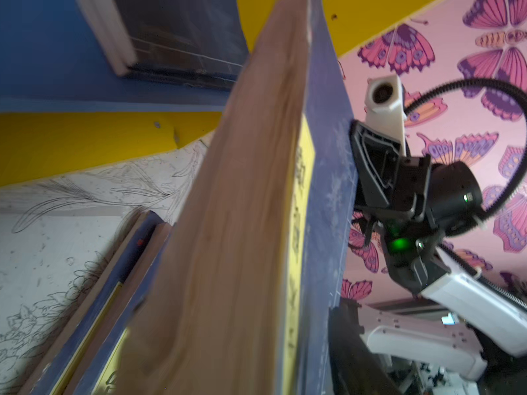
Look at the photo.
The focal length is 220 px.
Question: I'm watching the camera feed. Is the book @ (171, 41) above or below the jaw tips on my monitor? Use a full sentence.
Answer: In the photo, the book @ (171, 41) is above the jaw tips.

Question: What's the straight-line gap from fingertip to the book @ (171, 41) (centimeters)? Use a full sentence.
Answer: The gap between the jaw tips and the book @ (171, 41) is about 17.4 centimeters.

